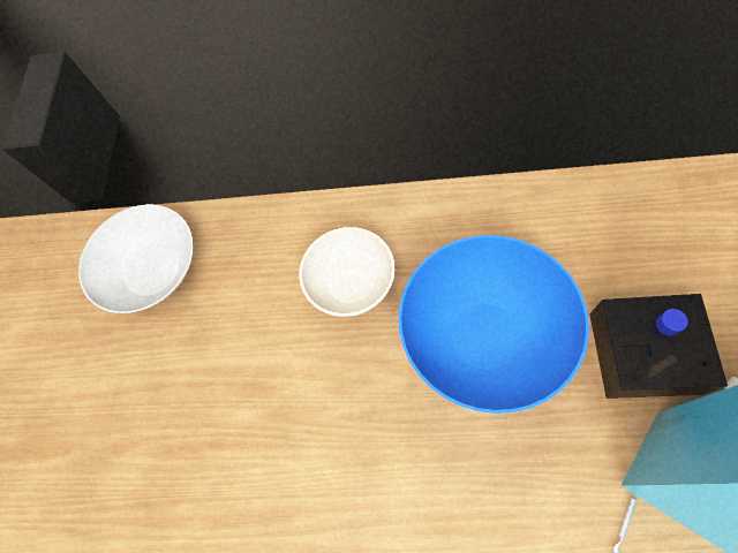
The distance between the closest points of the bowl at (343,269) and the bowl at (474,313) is 3.0 centimeters.
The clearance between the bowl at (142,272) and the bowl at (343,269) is 12.7 centimeters.
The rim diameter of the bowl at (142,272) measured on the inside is 13.5 centimeters.
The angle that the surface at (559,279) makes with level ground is 73 degrees.
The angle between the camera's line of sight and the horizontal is 66 degrees.
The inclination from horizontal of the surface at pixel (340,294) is 2 degrees.
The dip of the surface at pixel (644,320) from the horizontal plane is 0 degrees.
